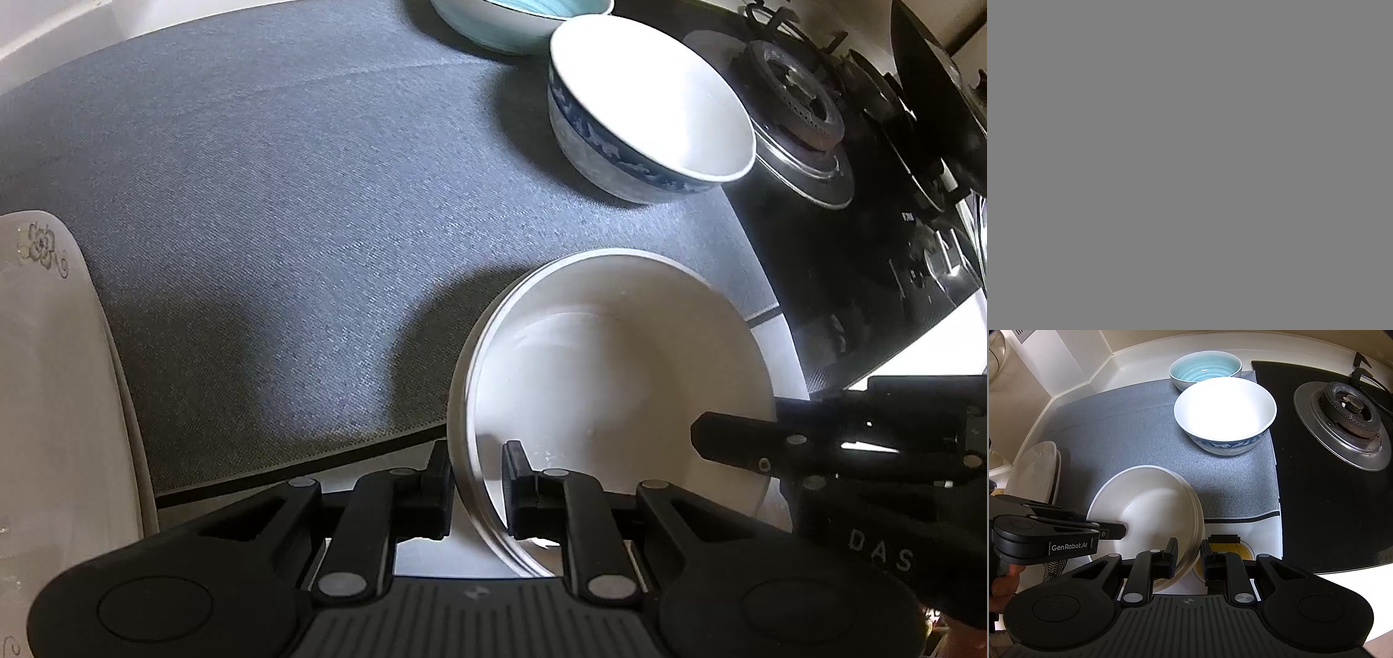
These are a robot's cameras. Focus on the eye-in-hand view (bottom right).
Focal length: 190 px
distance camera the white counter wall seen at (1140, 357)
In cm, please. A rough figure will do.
40 cm
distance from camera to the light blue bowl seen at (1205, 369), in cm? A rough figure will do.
29 cm
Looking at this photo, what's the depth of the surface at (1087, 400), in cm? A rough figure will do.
37 cm
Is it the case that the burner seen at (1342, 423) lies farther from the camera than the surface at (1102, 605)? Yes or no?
Yes
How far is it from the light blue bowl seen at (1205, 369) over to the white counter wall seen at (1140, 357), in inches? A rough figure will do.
10 in
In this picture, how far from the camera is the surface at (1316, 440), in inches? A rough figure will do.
8 in
